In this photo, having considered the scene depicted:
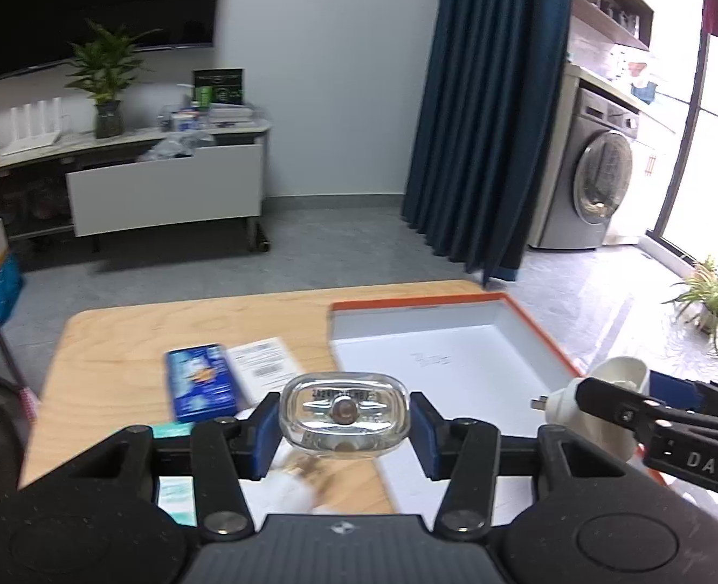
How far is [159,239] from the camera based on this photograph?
141.8 cm

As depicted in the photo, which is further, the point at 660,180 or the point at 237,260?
the point at 660,180

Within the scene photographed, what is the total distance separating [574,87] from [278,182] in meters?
1.392

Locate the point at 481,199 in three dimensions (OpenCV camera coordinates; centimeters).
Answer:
(44.0, -33.6, 137.8)

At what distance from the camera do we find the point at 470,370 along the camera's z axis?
430 millimetres

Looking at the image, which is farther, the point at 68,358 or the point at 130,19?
the point at 130,19

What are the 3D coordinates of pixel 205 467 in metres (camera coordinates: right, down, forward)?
(-0.033, 0.037, 0.075)

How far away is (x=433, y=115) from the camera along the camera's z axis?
1535 mm

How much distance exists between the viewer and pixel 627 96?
4.922 ft

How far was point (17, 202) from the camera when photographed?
38.28 inches

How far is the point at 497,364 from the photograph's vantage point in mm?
444

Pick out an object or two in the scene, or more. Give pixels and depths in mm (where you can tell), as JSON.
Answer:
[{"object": "white orange-rimmed tray", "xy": [464, 373], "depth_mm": 423}, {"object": "wooden worktop", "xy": [132, 352], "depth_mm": 385}, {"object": "small clear glass bottle", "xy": [345, 417]}, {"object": "paper label", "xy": [261, 361], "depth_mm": 368}, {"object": "blue box", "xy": [202, 382], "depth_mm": 325}]

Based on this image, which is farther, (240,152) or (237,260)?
(237,260)

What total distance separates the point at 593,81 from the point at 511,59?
63.6 centimetres

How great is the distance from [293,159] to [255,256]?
1.771 feet

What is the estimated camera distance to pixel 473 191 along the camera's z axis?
1.403 metres

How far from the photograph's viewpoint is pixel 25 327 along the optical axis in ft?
2.928

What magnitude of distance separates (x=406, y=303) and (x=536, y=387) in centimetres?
17.9
